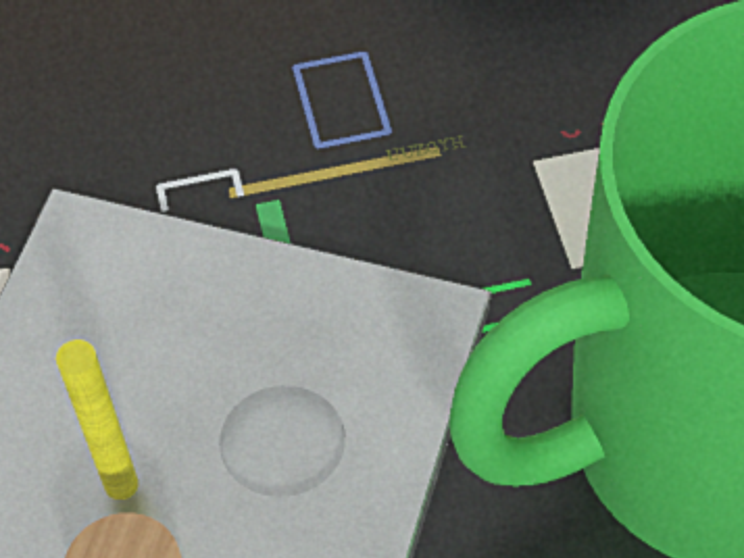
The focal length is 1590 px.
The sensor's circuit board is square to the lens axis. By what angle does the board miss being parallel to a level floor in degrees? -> ~34 degrees.
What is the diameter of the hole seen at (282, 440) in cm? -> ~2.8 cm.
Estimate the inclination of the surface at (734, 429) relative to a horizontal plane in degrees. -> ~89 degrees.
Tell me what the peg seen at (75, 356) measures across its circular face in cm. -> ~0.7 cm.
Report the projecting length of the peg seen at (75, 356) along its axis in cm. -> ~5.3 cm.
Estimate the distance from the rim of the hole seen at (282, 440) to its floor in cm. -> ~0.4 cm.
